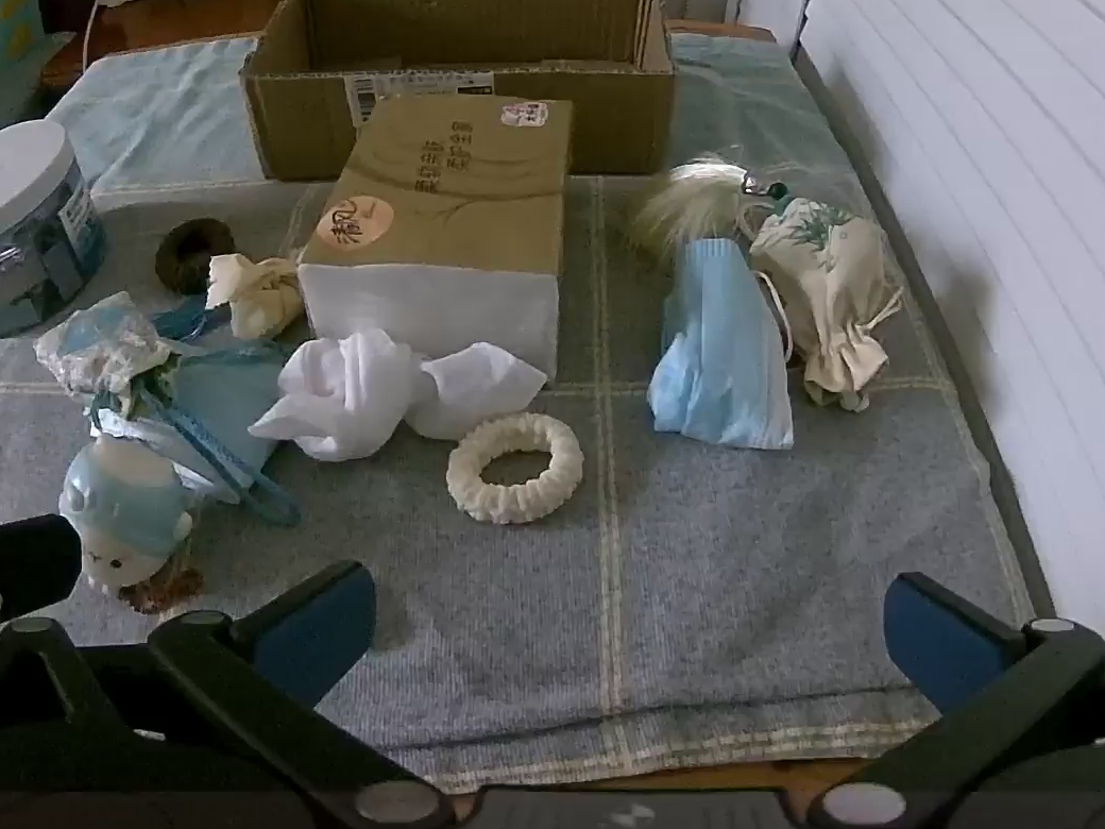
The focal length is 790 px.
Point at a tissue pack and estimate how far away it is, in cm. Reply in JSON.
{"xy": [438, 238], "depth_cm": 27.4}
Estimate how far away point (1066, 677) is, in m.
0.073
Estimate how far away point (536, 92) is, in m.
0.368
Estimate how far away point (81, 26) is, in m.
0.741
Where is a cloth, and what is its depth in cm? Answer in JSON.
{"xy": [698, 608], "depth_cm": 25.1}
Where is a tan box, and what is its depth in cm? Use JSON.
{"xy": [350, 41], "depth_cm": 45.4}
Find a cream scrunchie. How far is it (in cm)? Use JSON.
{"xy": [491, 503], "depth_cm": 26.0}
